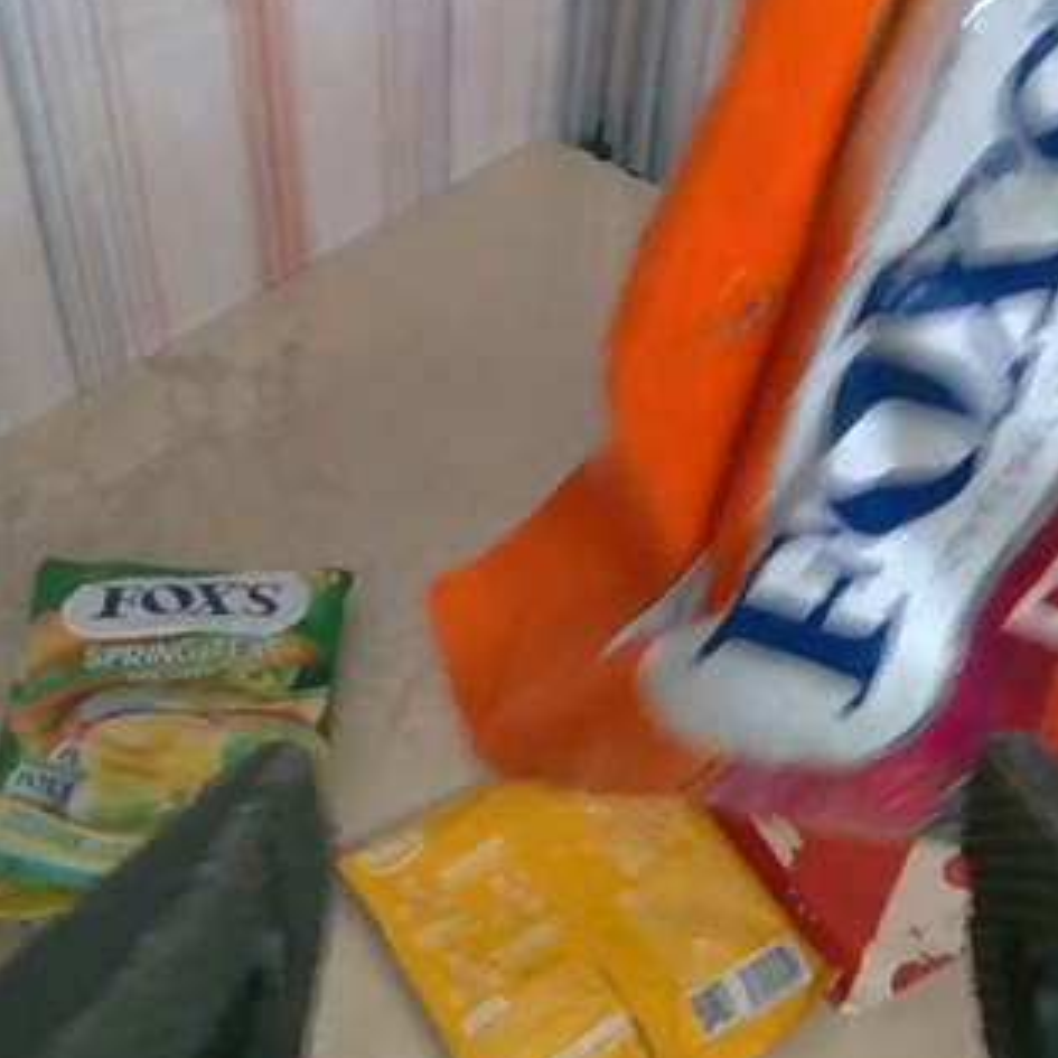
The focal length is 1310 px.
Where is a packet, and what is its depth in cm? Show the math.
Position in the image: (589, 945)
Edges: (438, 1030), (734, 856)
Apparent size = √((734 − 438)² + (1030 − 856)²) = 343 px
True size ≈ 12.3 cm
Distance = focal length × true size ÷ apparent size = 1310 × 12.3 ÷ 343 = 47.0 cm
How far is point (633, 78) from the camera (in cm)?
93.8
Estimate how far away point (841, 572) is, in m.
0.134
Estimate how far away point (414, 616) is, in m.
0.592
